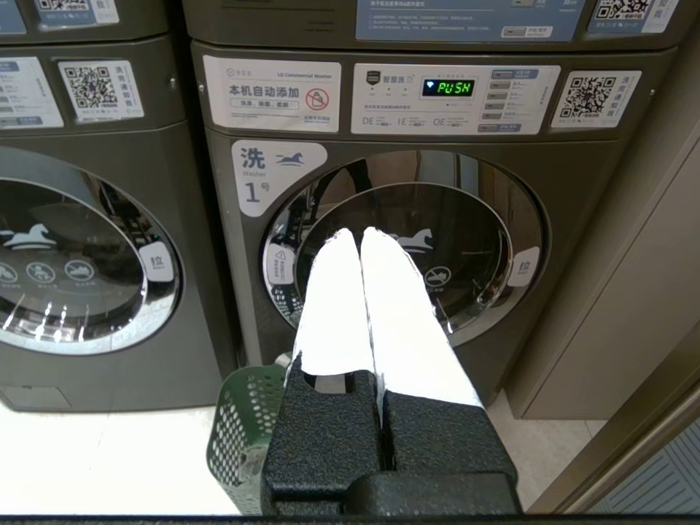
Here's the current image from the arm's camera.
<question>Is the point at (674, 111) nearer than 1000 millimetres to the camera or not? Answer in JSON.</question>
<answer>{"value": true}</answer>
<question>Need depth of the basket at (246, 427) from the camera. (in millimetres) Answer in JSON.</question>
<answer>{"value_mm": 1191}</answer>
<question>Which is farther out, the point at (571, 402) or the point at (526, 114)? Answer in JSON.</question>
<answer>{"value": "point at (571, 402)"}</answer>
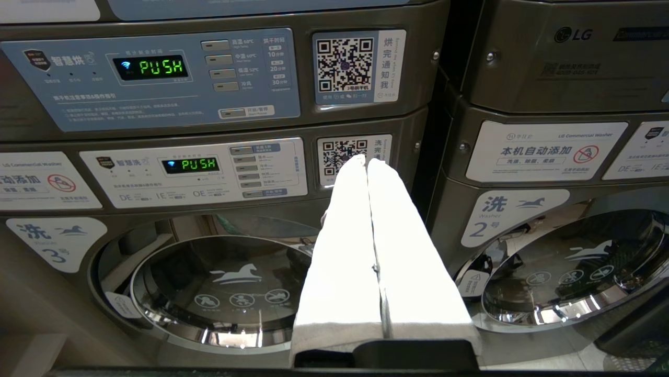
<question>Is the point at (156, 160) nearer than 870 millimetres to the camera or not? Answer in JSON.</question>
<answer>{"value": true}</answer>
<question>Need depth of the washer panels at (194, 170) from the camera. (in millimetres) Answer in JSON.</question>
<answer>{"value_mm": 466}</answer>
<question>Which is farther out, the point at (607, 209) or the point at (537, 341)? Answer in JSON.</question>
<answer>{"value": "point at (537, 341)"}</answer>
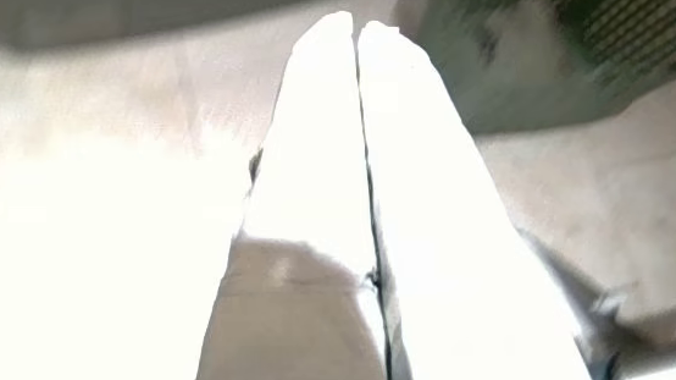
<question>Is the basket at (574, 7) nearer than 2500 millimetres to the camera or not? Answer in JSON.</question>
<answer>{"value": true}</answer>
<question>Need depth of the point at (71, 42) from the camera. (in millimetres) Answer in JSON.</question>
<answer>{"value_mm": 1310}</answer>
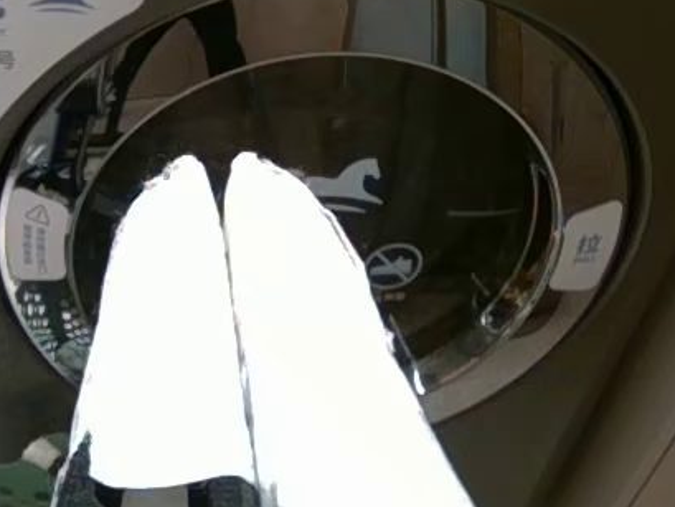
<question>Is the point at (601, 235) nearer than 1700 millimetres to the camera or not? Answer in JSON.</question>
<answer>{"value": true}</answer>
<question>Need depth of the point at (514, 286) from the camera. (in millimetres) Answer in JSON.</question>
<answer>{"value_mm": 1040}</answer>
